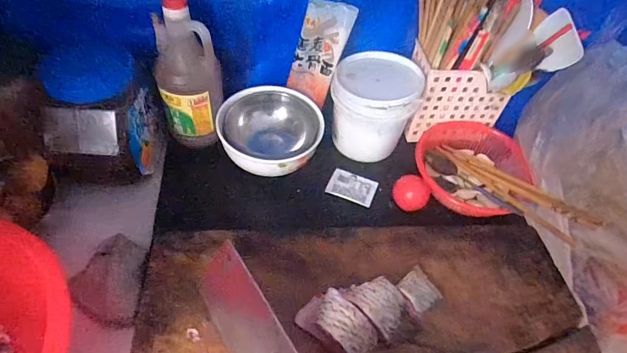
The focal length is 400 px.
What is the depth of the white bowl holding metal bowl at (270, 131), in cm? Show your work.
Endpoints: (215, 126), (325, 126)
Physical size ≈ 15.9 cm
Size in the image = 325 - 215 = 110 px
Distance = focal length * physical size / size in the image = 400 * 15.9 / 110 = 57.8 cm
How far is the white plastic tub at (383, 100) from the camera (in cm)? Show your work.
Endpoints: (376, 51), (376, 162)
Physical size ≈ 16.7 cm
Size in the image = 162 - 51 = 111 px
Distance = focal length * physical size / size in the image = 400 * 16.7 / 111 = 60.2 cm
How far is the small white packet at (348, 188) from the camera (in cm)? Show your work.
Endpoints: (329, 179), (374, 195)
Physical size ≈ 7.1 cm
Size in the image = sqrt((374 - 329)^2 + (195 - 179)^2) = 48 px
Distance = focal length * physical size / size in the image = 400 * 7.1 / 48 = 59.2 cm
